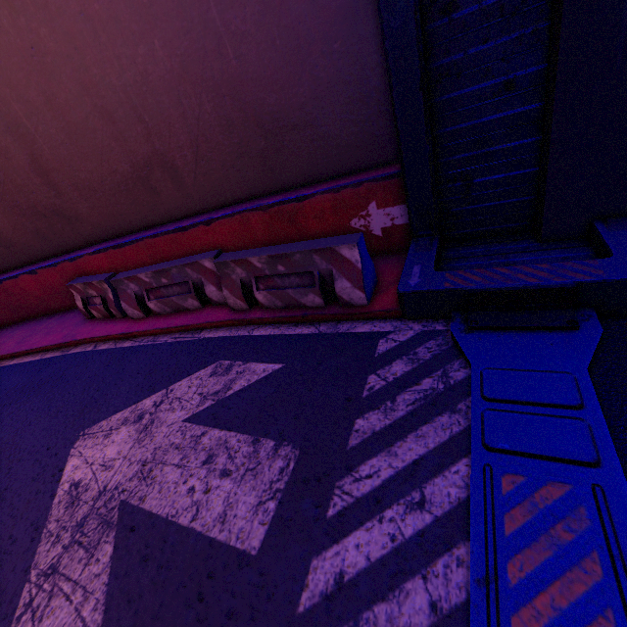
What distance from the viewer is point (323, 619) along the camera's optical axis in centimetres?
198

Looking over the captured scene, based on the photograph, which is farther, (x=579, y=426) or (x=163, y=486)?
(x=163, y=486)

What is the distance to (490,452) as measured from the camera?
2.39 meters

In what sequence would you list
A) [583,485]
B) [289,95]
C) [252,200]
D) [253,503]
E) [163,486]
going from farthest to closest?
[252,200], [289,95], [163,486], [253,503], [583,485]

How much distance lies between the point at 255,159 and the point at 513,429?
5576mm

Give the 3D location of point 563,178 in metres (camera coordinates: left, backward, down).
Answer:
(-2.90, -3.64, -1.56)

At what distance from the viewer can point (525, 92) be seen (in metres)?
3.56

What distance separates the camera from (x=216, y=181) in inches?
242

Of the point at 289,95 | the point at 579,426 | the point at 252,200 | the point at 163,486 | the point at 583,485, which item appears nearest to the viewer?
the point at 583,485

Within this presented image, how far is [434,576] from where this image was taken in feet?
6.51

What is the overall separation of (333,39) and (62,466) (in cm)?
657

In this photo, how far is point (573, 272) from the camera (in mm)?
3150

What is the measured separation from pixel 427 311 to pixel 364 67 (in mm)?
3522

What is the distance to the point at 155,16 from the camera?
4766 mm

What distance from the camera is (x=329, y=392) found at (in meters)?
3.47

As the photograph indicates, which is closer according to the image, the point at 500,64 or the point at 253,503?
the point at 253,503

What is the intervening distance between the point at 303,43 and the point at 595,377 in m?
5.36

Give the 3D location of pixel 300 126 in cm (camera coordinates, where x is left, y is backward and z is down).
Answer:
(22, -512, -305)

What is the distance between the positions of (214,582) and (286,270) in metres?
3.51

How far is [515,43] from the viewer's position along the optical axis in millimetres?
3355

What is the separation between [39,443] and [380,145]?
660 centimetres

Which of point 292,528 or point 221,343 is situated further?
point 221,343

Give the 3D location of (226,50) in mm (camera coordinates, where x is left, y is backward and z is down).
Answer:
(1321, -4777, -4008)
